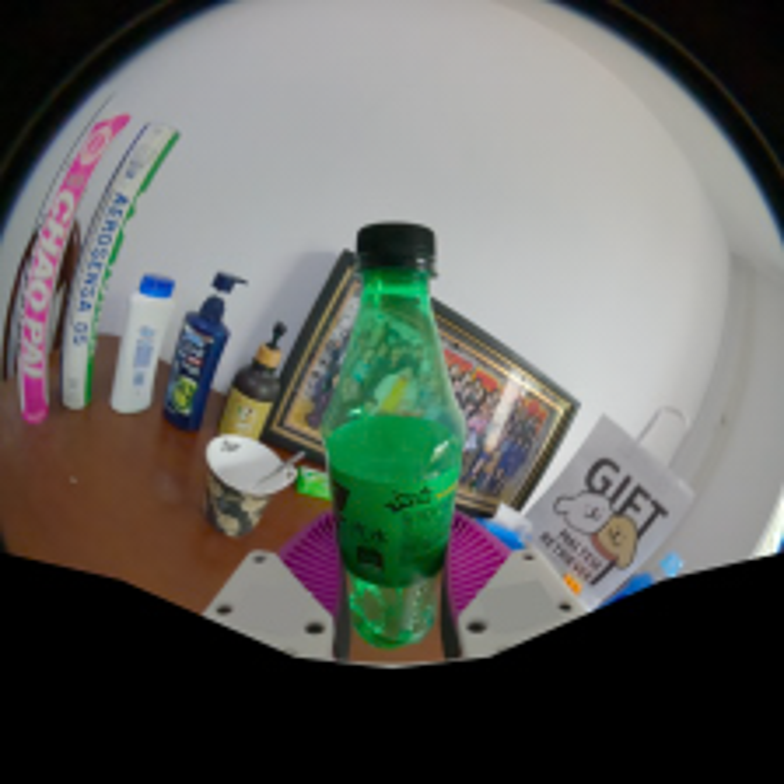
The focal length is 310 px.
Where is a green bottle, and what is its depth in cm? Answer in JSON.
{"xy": [393, 428], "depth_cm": 8.8}
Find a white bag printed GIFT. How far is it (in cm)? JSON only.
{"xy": [614, 502], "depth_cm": 45.8}
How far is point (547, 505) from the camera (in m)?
0.549
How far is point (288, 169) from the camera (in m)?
0.436
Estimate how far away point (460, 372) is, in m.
0.572
